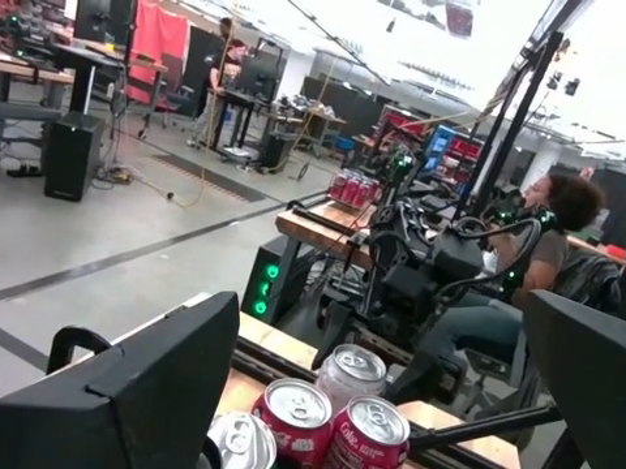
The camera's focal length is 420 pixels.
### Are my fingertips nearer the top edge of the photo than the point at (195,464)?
Yes.

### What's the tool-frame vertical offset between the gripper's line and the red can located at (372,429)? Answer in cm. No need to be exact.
Down 20 cm.

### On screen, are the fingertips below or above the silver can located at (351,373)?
Above.

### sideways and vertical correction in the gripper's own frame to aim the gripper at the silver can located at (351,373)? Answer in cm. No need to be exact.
Left 1 cm; down 20 cm.

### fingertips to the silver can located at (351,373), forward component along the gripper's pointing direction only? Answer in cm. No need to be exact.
About 24 cm.

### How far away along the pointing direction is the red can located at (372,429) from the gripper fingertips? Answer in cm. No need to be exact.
About 17 cm.

